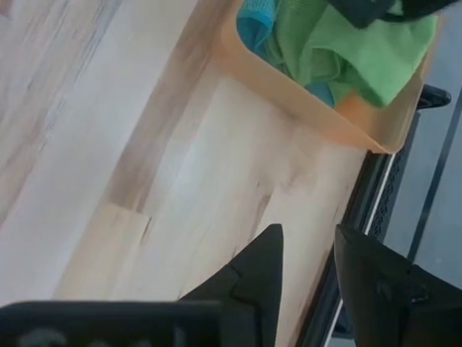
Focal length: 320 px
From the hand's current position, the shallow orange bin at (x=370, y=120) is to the right.
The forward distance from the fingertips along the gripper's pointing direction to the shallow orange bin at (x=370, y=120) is 26 cm.
